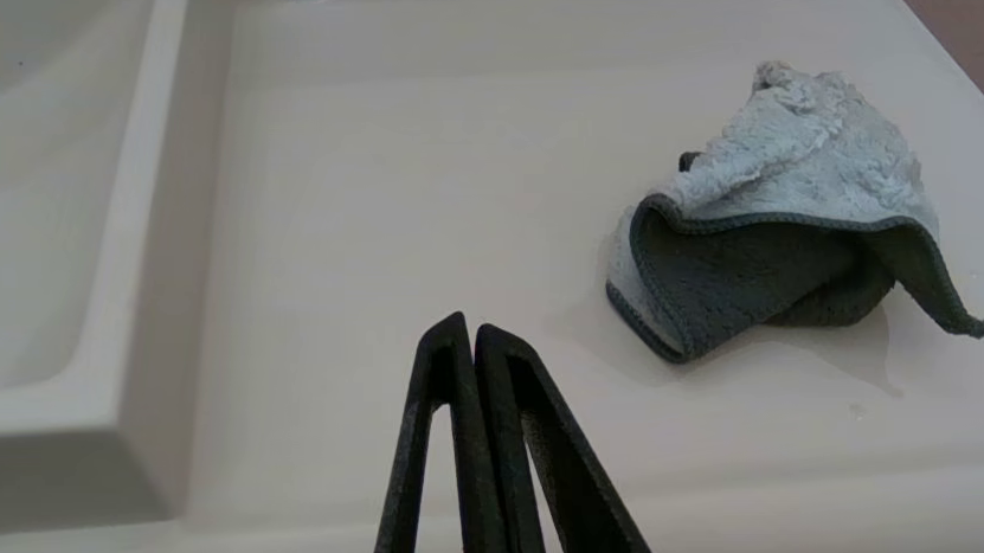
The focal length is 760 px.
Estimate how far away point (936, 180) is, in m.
0.330
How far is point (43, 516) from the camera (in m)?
0.233
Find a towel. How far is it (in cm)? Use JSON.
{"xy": [780, 235], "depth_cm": 25.9}
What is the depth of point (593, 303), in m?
0.288
